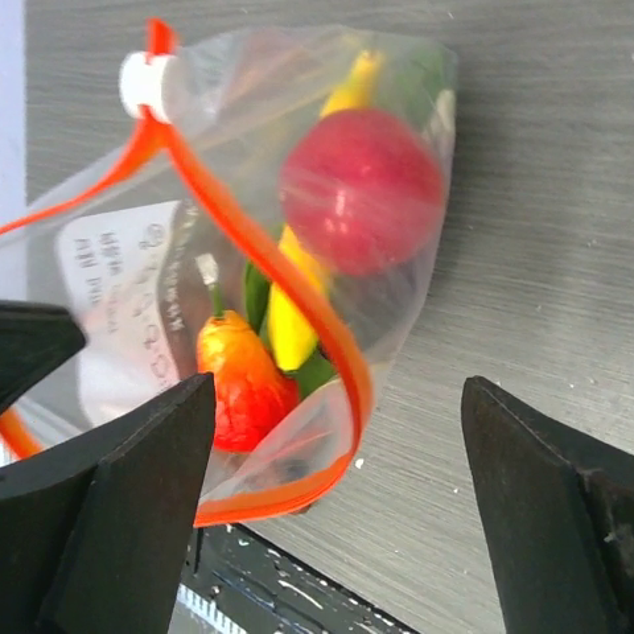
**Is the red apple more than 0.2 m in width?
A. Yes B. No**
B.

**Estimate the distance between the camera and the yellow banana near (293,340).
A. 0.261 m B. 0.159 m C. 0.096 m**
A.

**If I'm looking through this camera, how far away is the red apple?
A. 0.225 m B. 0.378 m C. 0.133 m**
A.

